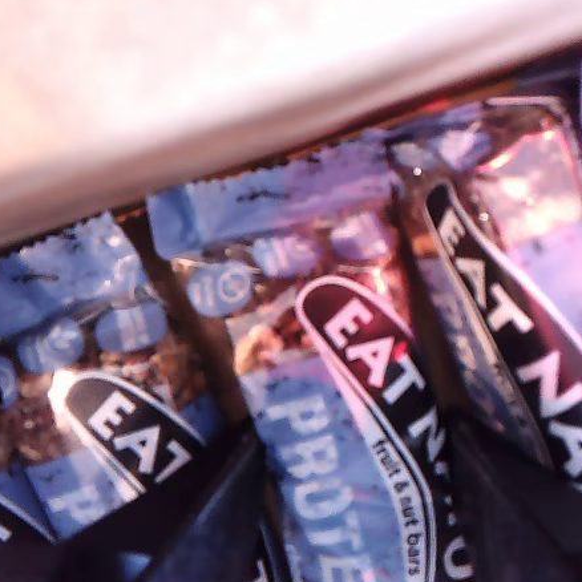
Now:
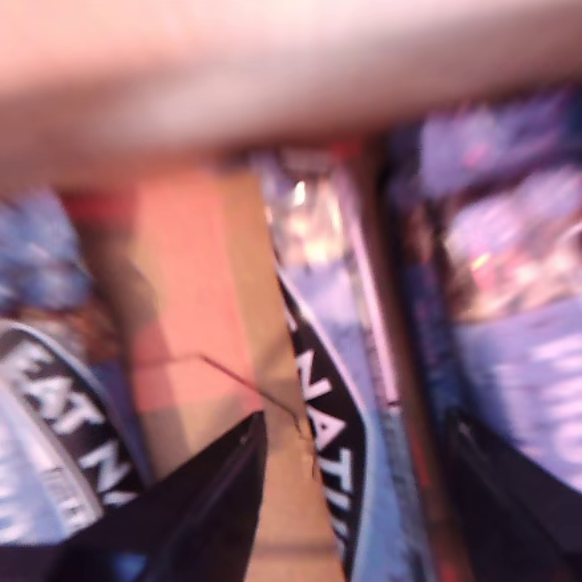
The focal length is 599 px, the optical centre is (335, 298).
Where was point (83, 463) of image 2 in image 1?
hidden
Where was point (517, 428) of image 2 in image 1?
out of view
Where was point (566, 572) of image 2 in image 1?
on the gripper
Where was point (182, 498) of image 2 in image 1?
on the gripper
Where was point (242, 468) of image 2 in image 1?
on the gripper
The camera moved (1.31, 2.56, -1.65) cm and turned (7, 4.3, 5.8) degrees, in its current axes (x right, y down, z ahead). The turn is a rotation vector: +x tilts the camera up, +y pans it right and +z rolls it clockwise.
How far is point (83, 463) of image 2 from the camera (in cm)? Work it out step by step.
Same point in image 1: hidden, so can't triangulate
Depth by eye ≈ 12.7 cm
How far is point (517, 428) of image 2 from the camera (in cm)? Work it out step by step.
Same point in image 1: out of view, so can't triangulate
Depth by eye ≈ 11.6 cm
